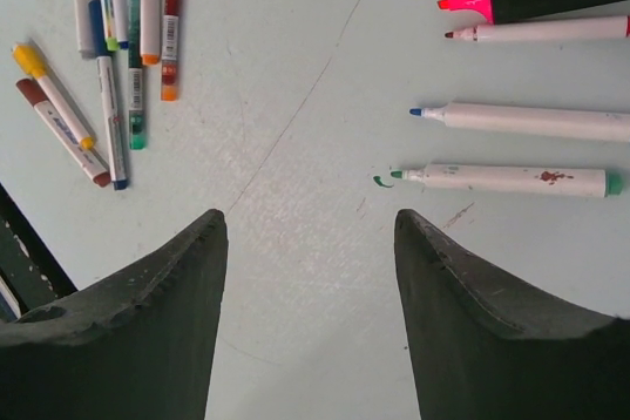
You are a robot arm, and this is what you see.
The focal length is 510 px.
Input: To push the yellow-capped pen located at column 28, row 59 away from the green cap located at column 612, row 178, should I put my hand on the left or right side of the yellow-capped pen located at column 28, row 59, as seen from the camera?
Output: right
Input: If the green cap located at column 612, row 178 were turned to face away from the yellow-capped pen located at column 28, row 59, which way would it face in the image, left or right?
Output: right
